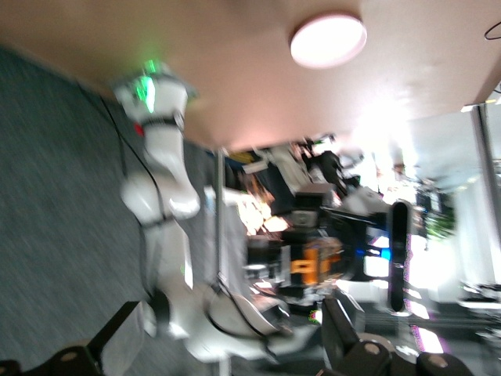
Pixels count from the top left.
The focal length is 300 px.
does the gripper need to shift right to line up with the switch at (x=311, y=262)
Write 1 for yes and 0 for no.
1

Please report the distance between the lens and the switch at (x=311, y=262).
292mm

